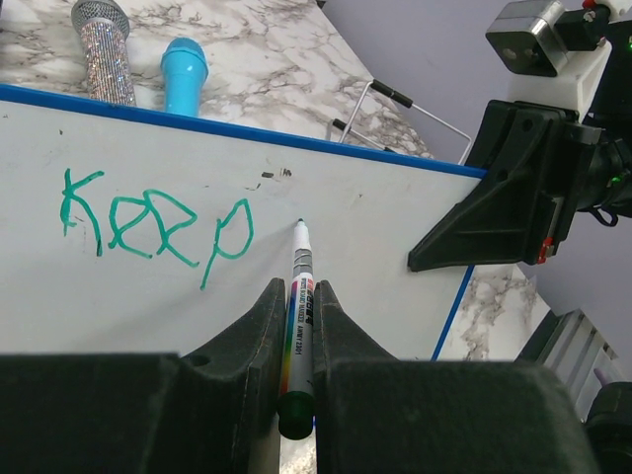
Query: Distance from camera to the surface at (496,238): does it exceed 18 inches?
(A) Yes
(B) No
Result: (B)
Query: Distance from camera to the surface at (579,263): does it exceed 50 inches?
(A) Yes
(B) No
Result: (B)
Query: Distance from camera to the surface at (162,174): does it exceed 10 inches?
(A) Yes
(B) No
Result: (B)
